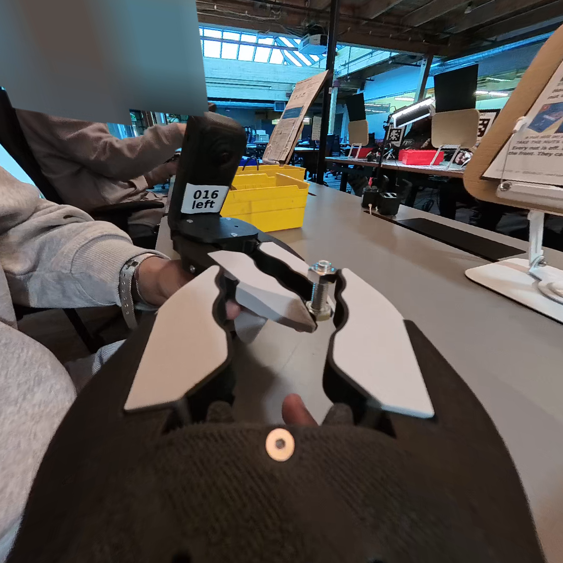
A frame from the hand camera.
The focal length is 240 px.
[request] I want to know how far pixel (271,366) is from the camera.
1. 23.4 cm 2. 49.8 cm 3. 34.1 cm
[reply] 1
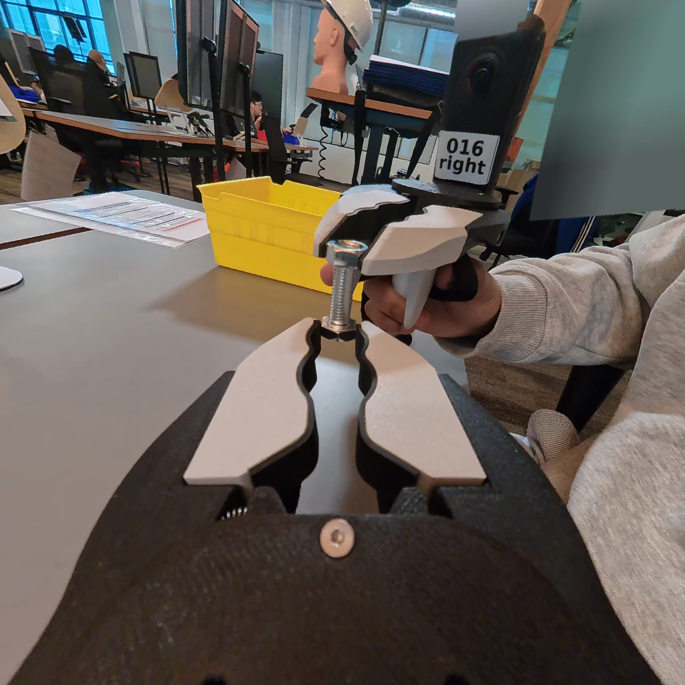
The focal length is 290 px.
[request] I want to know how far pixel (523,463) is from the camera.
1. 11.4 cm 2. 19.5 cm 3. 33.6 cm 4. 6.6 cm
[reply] 4
